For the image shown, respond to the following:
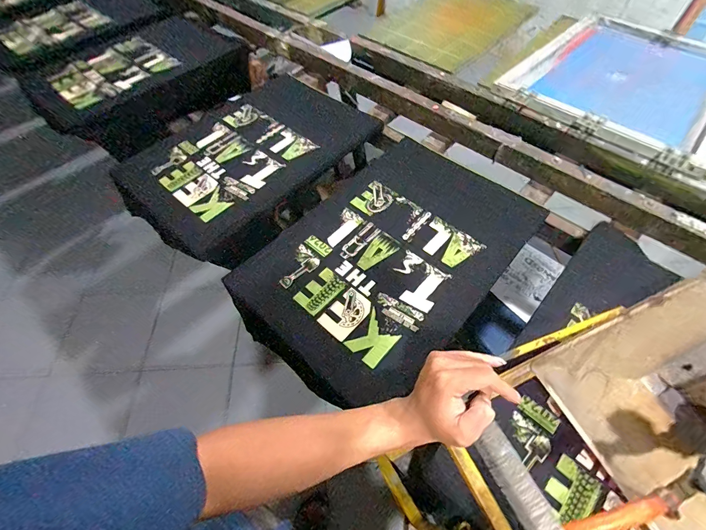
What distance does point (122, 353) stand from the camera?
5.419ft

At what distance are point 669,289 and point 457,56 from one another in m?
1.009

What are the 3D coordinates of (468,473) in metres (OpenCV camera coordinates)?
(0.152, 0.274, 0.453)

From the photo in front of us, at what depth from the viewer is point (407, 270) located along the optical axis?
689mm

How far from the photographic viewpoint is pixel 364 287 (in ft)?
2.192

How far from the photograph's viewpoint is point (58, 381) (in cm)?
157.2

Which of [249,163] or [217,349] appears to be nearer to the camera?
[249,163]

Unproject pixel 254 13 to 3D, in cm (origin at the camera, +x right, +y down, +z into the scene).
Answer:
(-41.5, -105.7, 145.3)

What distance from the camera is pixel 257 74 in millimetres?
1288

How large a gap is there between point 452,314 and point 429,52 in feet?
3.342

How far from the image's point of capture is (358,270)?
0.689m

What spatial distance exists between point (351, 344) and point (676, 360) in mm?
463

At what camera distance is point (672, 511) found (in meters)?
0.337

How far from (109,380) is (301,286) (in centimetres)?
147.1

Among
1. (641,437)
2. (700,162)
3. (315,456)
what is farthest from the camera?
(700,162)

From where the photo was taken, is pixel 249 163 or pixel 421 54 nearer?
pixel 249 163

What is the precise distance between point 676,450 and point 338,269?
54.4 centimetres

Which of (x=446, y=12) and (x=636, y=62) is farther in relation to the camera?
(x=446, y=12)

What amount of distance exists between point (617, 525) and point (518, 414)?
0.656 ft

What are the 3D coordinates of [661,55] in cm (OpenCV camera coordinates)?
(92.9, -63.0, 104.1)

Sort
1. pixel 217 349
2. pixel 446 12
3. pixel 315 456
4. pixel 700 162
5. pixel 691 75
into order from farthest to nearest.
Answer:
pixel 217 349
pixel 446 12
pixel 691 75
pixel 700 162
pixel 315 456

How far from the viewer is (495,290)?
1365 millimetres

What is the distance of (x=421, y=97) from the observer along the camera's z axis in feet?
3.063
